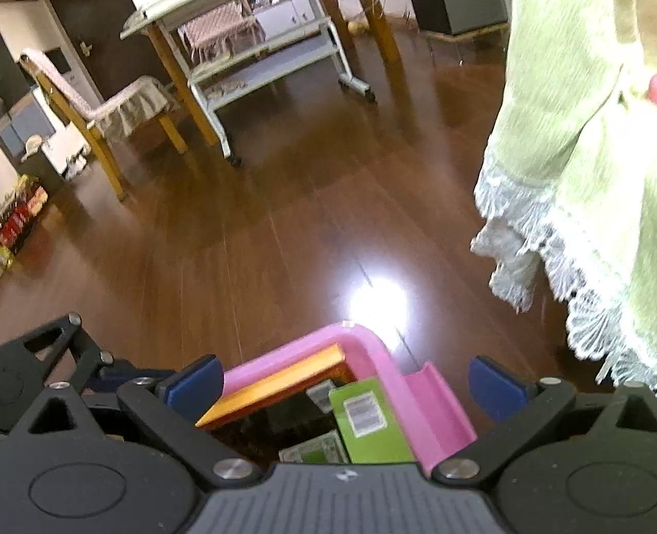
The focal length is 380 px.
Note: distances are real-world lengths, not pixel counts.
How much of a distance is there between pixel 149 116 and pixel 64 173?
1814 mm

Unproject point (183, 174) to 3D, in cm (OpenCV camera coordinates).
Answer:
(-61.3, -38.6, 150.0)

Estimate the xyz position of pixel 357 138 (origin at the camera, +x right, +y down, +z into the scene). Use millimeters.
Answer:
(90, -410, 1165)

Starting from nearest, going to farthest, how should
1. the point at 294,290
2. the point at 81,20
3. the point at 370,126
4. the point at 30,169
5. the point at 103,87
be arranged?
the point at 294,290
the point at 370,126
the point at 30,169
the point at 81,20
the point at 103,87

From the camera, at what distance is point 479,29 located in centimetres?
129.0

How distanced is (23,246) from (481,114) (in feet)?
9.100

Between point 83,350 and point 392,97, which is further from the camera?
point 392,97

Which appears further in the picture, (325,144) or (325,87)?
(325,87)

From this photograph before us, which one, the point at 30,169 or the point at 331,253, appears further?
the point at 30,169

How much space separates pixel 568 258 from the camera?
0.227m

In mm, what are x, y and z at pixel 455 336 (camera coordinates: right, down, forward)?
(204, 112, 587)

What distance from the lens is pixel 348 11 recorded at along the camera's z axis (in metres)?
1.893

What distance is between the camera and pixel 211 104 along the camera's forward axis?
137.4cm

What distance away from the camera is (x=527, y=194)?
28.1 centimetres

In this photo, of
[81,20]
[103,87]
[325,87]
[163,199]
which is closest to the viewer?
[163,199]

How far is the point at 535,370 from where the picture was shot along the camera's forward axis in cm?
49.2

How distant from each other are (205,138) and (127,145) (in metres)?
1.260

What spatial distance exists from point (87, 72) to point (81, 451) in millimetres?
4857

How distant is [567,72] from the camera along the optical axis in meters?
0.200

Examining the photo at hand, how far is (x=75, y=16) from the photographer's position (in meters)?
2.832

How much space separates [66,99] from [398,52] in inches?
64.22

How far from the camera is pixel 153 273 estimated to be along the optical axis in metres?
1.057

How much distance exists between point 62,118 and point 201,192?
889 mm
